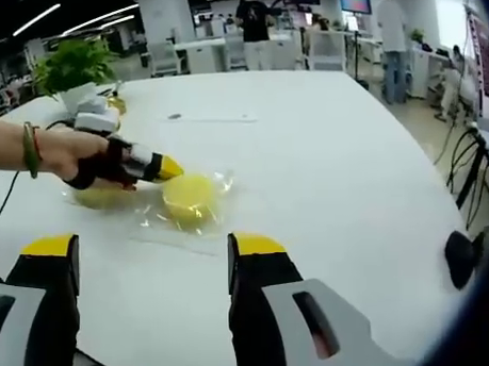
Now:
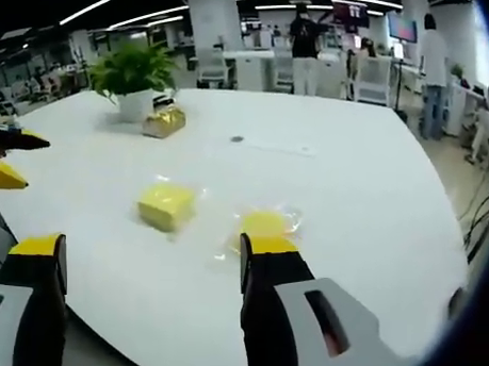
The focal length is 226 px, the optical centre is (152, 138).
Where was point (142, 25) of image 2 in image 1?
[95, 27]
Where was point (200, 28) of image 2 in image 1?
[152, 24]
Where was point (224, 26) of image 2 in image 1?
[175, 19]
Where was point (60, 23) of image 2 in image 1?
[13, 35]
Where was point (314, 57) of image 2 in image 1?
[267, 39]
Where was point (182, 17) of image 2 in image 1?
[134, 16]
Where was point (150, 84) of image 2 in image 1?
[89, 77]
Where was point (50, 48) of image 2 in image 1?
[7, 61]
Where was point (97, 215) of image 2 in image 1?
[37, 202]
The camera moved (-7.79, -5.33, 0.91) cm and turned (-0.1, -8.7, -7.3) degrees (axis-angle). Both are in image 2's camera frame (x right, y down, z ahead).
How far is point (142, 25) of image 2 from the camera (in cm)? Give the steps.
Same point in image 1: (95, 27)
Lens distortion: too large to triangulate
Estimated depth ≈ 515.6 cm
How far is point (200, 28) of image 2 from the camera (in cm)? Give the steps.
Same point in image 1: (152, 24)
Lens distortion: too large to triangulate
Estimated depth ≈ 501.9 cm
